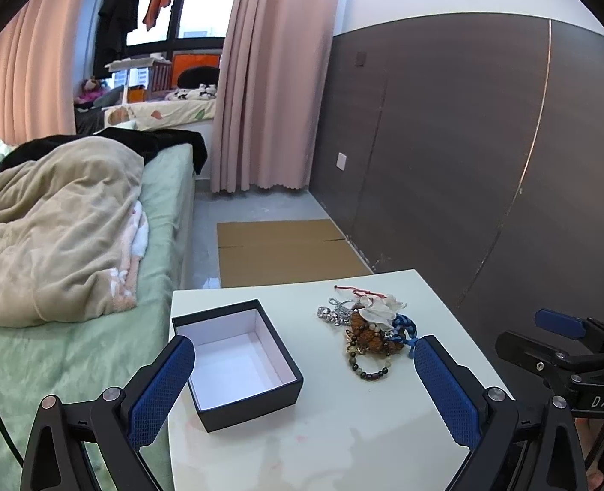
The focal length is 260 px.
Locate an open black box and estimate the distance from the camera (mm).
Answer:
(238,359), 286 mm

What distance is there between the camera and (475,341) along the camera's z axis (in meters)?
0.657

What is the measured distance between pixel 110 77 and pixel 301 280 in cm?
226.2

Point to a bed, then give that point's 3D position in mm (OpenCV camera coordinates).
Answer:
(101, 369), at (-248, 148, 227)

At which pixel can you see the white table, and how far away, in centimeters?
(343, 443), 21.3 centimeters

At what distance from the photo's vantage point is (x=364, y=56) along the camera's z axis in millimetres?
1100

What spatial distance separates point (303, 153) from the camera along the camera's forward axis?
1.673 m

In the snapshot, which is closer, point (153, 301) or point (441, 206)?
point (153, 301)

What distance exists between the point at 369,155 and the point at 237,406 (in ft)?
3.991

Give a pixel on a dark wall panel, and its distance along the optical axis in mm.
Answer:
(450,155), 739 mm

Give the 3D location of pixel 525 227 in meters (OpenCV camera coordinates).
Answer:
(0.584, -0.058, 0.504)

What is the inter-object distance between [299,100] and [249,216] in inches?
31.00

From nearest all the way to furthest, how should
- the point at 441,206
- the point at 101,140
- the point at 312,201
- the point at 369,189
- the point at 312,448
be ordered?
the point at 312,448, the point at 101,140, the point at 441,206, the point at 369,189, the point at 312,201

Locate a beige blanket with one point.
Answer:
(48, 228)

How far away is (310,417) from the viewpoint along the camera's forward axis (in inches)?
9.36

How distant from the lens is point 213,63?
1.834m

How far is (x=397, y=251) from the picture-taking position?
3.422 ft

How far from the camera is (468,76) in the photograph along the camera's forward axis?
23.41 inches

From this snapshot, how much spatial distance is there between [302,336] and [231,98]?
1.462 m

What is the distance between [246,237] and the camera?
1.325 meters

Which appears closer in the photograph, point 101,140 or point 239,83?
point 101,140

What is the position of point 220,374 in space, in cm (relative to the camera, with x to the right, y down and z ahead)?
(-9.3, 14.5, 26.4)
